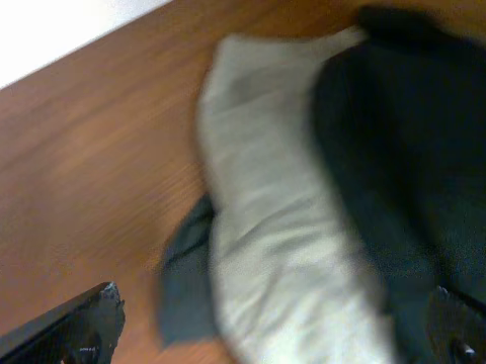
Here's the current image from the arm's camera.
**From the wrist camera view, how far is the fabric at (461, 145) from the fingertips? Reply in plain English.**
Straight-line range from the fingertips to the fabric at (461, 145): 19.7 centimeters.

